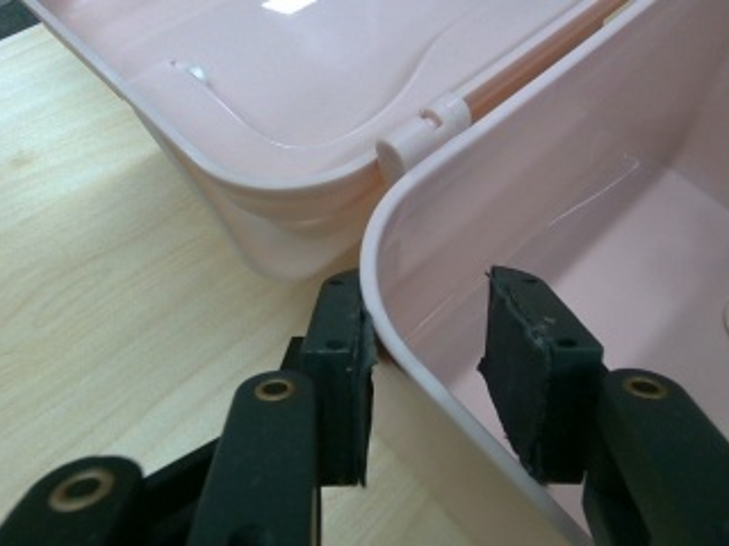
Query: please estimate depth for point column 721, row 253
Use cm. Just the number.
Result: 23.5
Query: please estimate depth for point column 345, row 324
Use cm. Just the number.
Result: 8.0
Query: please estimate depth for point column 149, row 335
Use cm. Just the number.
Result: 21.3
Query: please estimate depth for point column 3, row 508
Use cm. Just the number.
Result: 18.5
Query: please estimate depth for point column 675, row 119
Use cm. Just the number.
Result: 23.1
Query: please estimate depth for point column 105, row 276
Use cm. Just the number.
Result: 22.5
